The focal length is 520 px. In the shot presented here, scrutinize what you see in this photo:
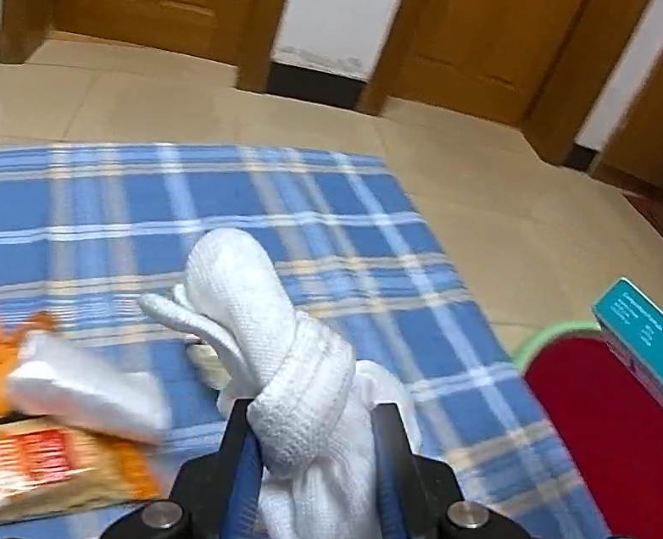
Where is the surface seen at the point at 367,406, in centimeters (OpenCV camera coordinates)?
(0.9, 3.3, 12.3)

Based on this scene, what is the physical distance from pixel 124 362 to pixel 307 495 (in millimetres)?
175

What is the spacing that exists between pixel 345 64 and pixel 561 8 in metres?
1.038

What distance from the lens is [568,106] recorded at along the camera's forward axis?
80.05 inches

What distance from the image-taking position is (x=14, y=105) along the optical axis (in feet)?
4.380

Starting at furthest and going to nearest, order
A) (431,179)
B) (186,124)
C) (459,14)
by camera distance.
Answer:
(459,14) → (431,179) → (186,124)

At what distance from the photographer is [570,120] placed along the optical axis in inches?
80.25

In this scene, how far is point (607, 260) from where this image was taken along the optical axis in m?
1.699

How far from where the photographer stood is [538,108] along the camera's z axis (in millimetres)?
2194

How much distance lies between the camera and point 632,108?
196.8cm

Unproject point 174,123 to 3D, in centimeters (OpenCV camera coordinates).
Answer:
(-47.2, -44.3, 148.1)

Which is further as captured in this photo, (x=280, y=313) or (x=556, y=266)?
(x=556, y=266)

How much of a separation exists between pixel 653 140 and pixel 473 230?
4.398 ft

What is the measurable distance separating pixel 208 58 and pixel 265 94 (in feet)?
1.041

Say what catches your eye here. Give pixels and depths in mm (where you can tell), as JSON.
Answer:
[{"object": "white wrapper", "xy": [92, 384], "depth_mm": 193}, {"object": "knotted white cloth", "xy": [304, 375], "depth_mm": 108}, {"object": "red bin", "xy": [626, 435]}, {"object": "orange snack packet", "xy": [33, 469], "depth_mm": 177}]

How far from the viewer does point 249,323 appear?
0.115 metres

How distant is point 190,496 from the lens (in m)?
0.086

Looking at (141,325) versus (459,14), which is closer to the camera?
(141,325)
